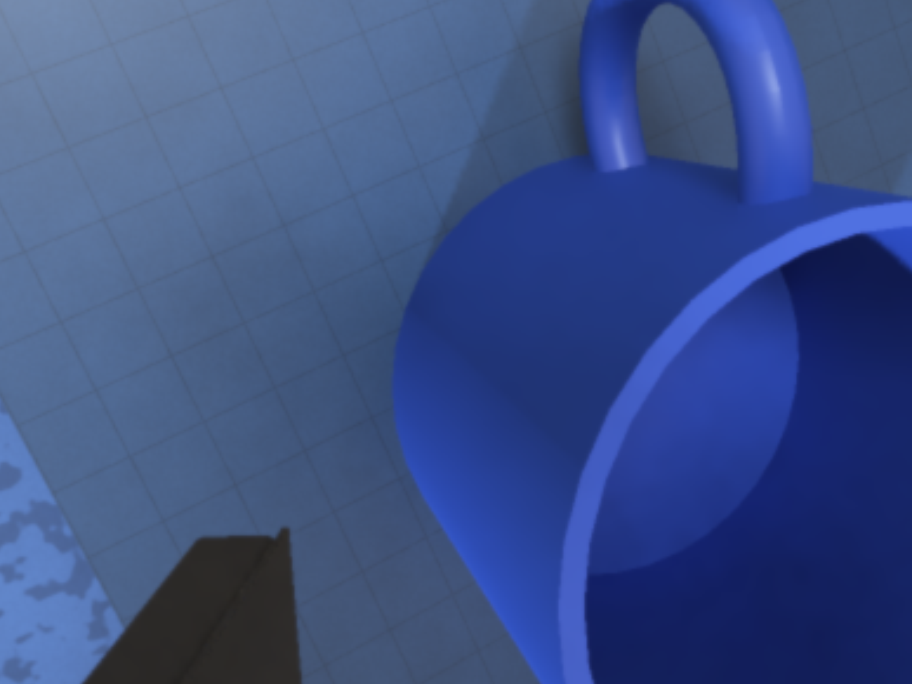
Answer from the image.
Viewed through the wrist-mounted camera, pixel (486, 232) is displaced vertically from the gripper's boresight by 1.3 cm up.
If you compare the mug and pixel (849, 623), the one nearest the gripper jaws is pixel (849, 623).
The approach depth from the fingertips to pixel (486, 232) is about 11.1 cm.
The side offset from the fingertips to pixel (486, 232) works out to 3.6 cm to the left.
